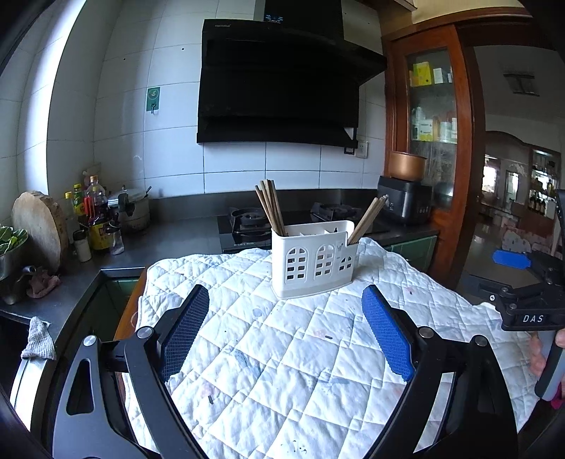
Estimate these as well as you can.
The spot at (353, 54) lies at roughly 75.1 centimetres from the camera.
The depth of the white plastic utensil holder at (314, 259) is 43.9 centimetres.
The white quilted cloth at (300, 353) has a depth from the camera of 30.9 centimetres.
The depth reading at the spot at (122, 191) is 78.3 centimetres.
